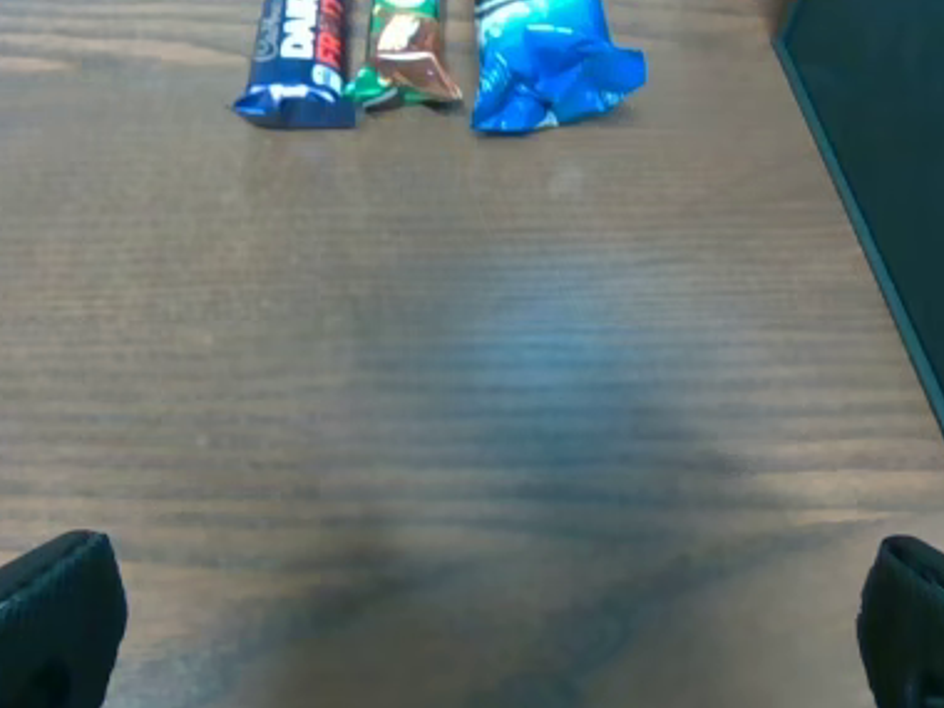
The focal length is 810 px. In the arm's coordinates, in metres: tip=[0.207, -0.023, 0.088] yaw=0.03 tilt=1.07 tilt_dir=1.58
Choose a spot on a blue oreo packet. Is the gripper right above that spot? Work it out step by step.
Blue oreo packet: pixel (560, 75)
Going straight down, the gripper lands at: (456, 705)
Gap right in the picture ≈ 0.026 m
Gap up in the picture ≈ 0.175 m
Picture right, in the arm's axes = (cos(yaw), sin(yaw)) = (cos(0.03), sin(0.03)) = (1.000, 0.030)
Picture up, in the arm's axes = (-sin(yaw), cos(yaw)) = (-0.030, 1.000)
Move = gap right × picture right + gap up × picture up = 0.026 × (1.000, 0.030) + 0.175 × (-0.030, 1.000) = (0.021, 0.176) m
New position = tip + move = (0.207, -0.023) + (0.021, 0.176) = (0.228, 0.153) m
Distance to move = √(0.021² + 0.176²) = 0.177 m
Lined up (within 0.02 m)? 0.177 ≥ 0.02, so no
